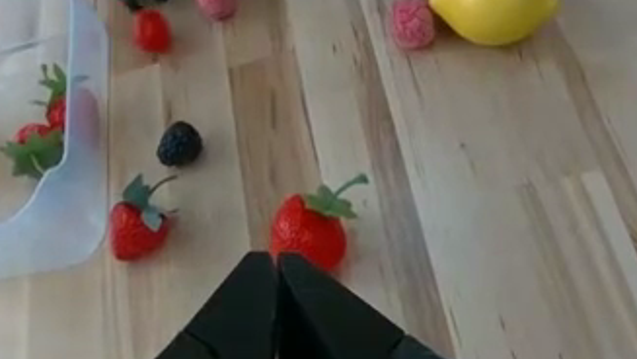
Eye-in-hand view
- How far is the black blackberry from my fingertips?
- About 245 mm.
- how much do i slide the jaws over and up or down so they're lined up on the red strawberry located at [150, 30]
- 59 mm to the left / 6 mm up.
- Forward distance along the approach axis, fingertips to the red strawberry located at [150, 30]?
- About 308 mm.
